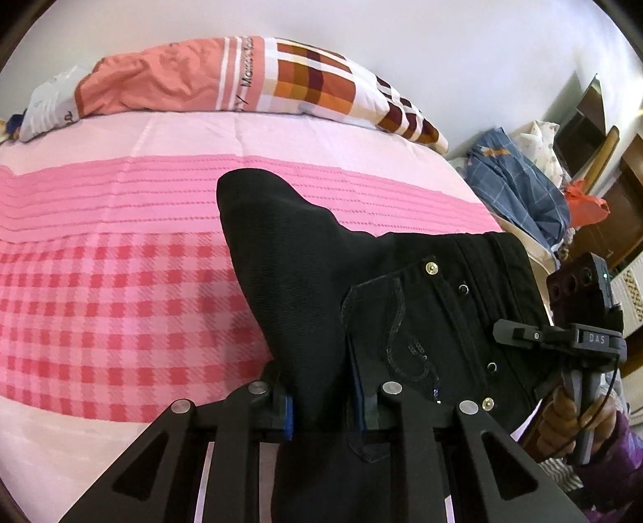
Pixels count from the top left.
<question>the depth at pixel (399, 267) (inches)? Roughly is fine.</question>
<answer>Looks like 7 in.</answer>
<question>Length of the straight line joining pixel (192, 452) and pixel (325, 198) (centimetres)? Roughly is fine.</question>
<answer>Just about 30 cm.</answer>
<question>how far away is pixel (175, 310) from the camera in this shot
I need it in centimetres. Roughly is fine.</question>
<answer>About 17 cm from the camera.</answer>
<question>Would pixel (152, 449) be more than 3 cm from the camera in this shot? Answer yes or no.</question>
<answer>yes</answer>
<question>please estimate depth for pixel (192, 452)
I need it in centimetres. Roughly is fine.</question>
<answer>It's roughly 5 cm from the lens.</answer>
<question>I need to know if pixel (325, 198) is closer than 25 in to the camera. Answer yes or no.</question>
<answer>yes</answer>
